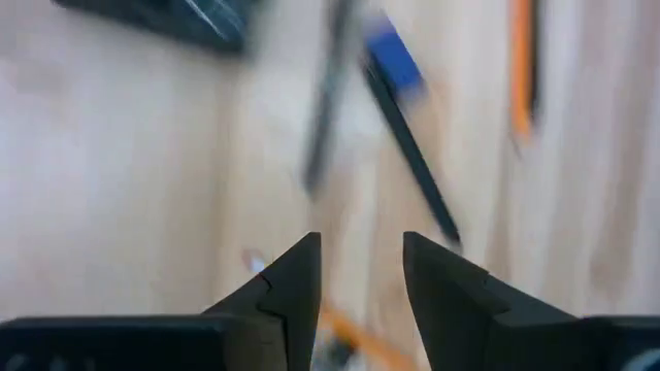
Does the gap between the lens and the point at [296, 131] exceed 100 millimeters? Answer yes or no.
Yes
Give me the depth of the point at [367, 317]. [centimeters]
About 22.1 centimeters.
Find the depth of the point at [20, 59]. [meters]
Somewhere near 0.179 meters.
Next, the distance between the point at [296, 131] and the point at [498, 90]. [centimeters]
Around 14.2 centimeters, point to point.
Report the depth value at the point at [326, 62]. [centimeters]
Somewhere near 20.7 centimeters.
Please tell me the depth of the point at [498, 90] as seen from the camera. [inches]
I'd say 9.0 inches.
